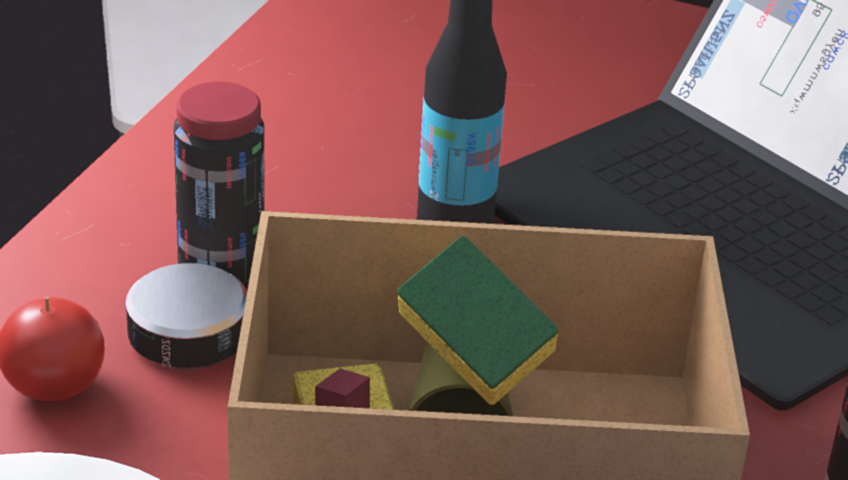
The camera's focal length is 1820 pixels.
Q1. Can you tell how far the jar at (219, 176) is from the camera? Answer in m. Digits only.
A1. 1.27

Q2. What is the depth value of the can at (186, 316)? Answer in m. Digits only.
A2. 1.25

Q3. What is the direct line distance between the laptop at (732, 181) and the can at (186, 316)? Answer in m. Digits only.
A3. 0.48

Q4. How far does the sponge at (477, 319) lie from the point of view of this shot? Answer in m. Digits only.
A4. 1.13

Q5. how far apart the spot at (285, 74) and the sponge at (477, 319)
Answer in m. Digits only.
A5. 0.53

